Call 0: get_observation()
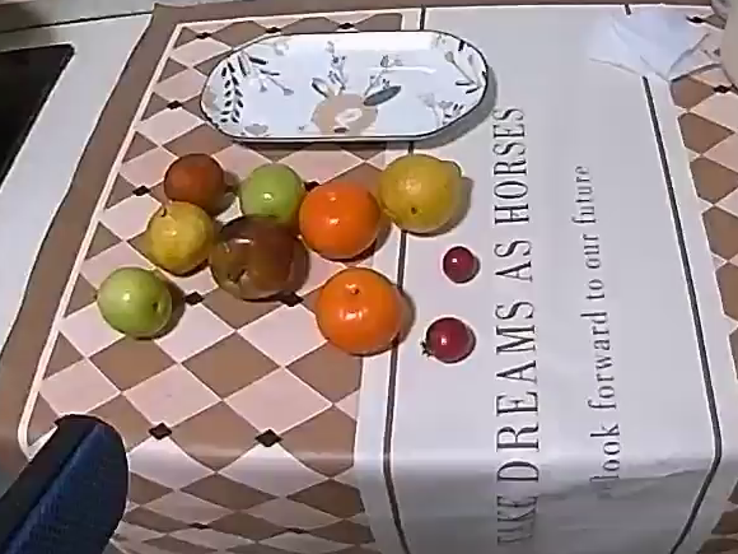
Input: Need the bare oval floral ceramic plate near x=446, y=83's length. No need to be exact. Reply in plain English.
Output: It comes to about 29 cm.
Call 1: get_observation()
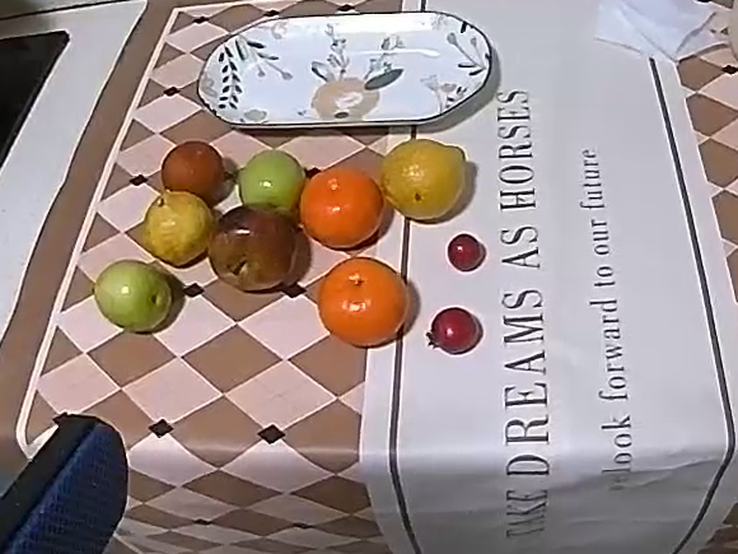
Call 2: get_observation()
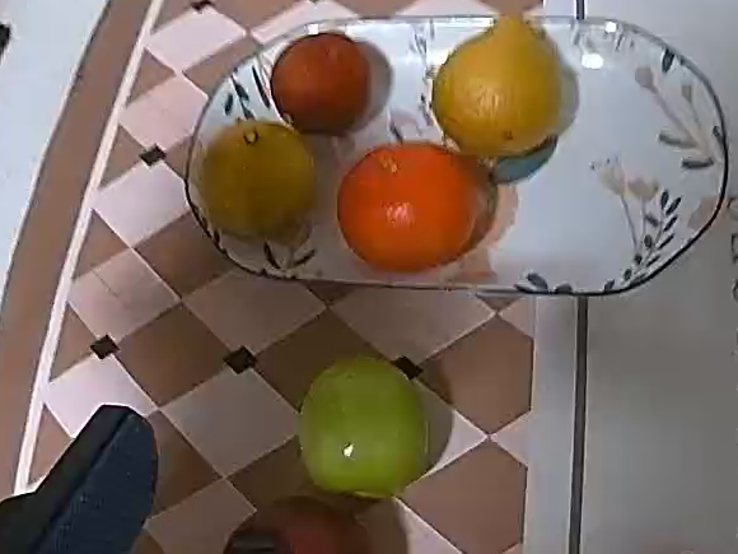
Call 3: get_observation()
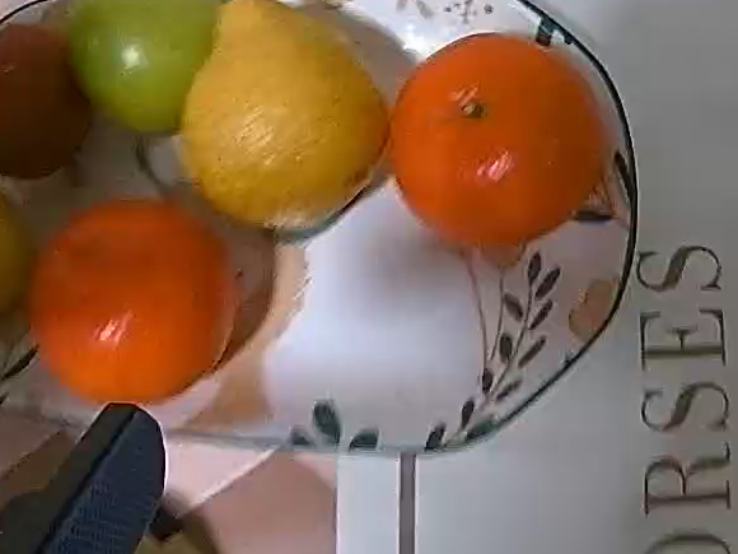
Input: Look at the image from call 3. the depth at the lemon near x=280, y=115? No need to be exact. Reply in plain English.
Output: Roughly 21 cm from the viewpoint.
